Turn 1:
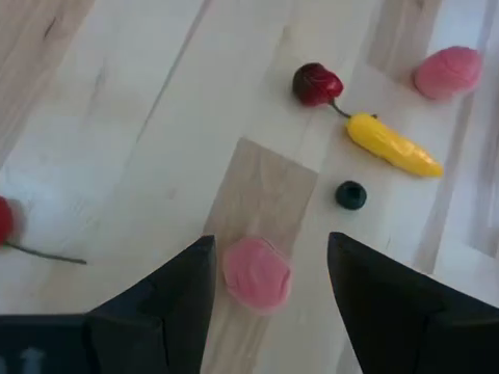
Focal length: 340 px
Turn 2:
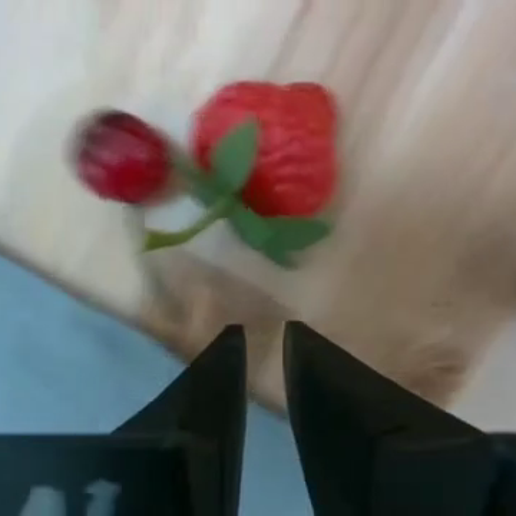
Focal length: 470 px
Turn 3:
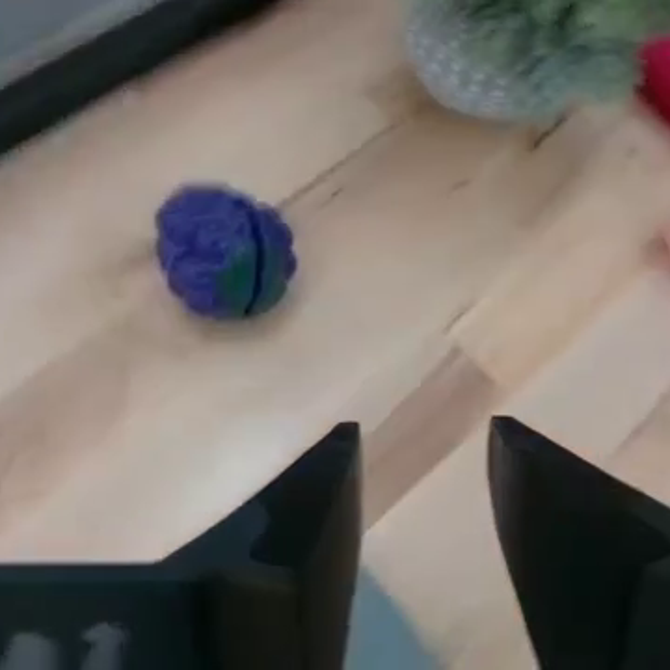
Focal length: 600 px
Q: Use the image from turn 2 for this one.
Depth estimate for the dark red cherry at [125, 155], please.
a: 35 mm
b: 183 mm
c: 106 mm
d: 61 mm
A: c
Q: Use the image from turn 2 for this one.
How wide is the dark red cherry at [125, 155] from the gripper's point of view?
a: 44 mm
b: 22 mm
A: b
